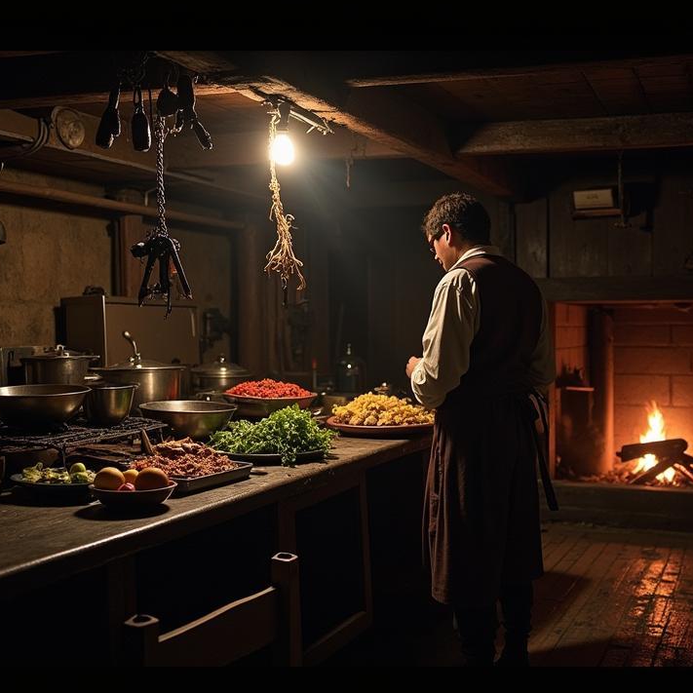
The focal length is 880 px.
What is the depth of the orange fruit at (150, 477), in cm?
329.9
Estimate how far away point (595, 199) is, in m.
7.621
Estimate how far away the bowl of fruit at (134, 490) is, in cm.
328.9
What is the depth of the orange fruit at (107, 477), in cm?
331.8
